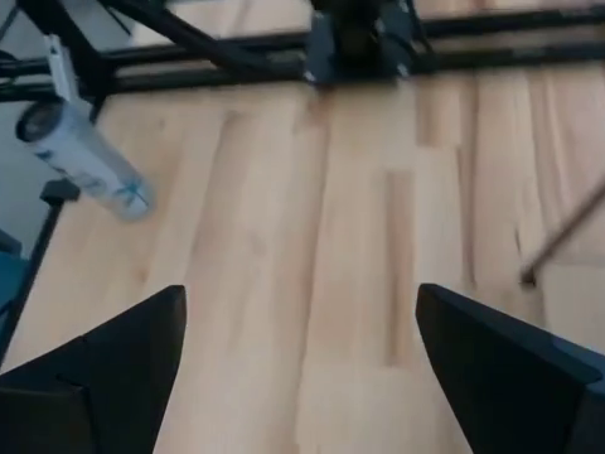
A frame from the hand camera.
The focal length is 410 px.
Operator: quick check: point (259, 423) or point (155, 215) closer to cam? Tell me briefly.
Robot: That would be point (259, 423).
Operator: Can you tell me whether point (512, 278) or point (397, 151) is closer to the camera? Tell me briefly.
Robot: Point (512, 278) sits closer.
Operator: How far is point (397, 151) away from point (571, 133)? [centimetres] Tell me briefly.
Robot: Around 17 cm, point to point.
Operator: What is the depth value of point (571, 133)? [centimetres] Tell me briefly.
Robot: Depth: 43 cm.
Operator: Depth to point (48, 35), please. [centimetres] Tell me briefly.
Robot: Roughly 48 cm from the viewpoint.
Operator: If I'm looking through this camera, how far away is point (415, 159)? [centimetres] Tell me briefly.
Robot: That's 44 cm.
